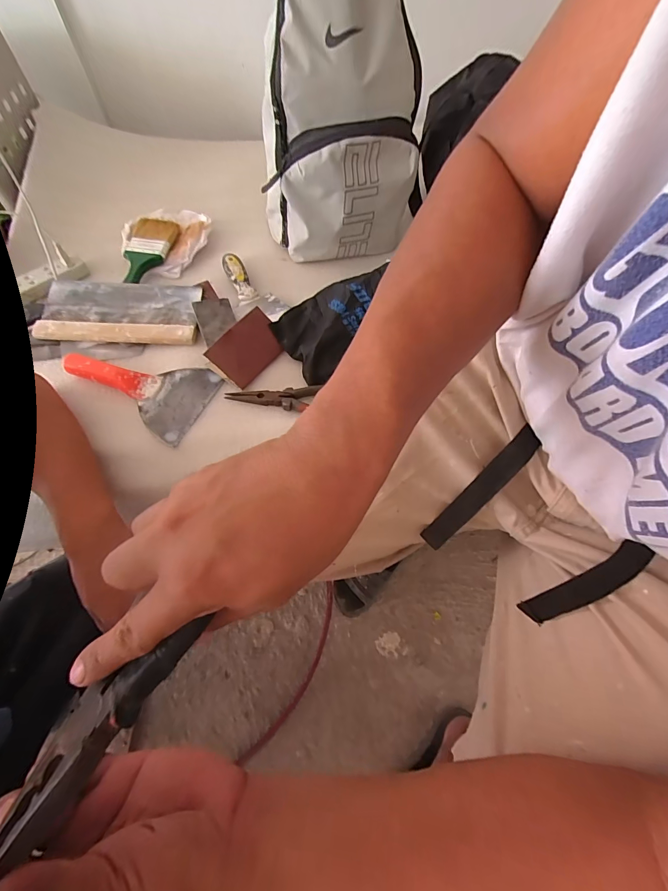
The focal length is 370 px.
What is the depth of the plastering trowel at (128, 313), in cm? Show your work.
Edge pixels: (42, 309), (196, 317)
True size: about 24.7 cm
Apparent size = sqrt((196 - 42)^2 + (317 - 309)^2) = 154 px
Depth = focal length * true size / apparent size = 370 * 24.7 / 154 = 59.3 cm
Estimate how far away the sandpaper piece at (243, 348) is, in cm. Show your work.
Edge pixels: (218, 370), (270, 321)
True size: about 10.9 cm
Apparent size = sqrt((270 - 218)^2 + (370 - 321)^2) = 71 px
Depth = focal length * true size / apparent size = 370 * 10.9 / 71 = 56.8 cm
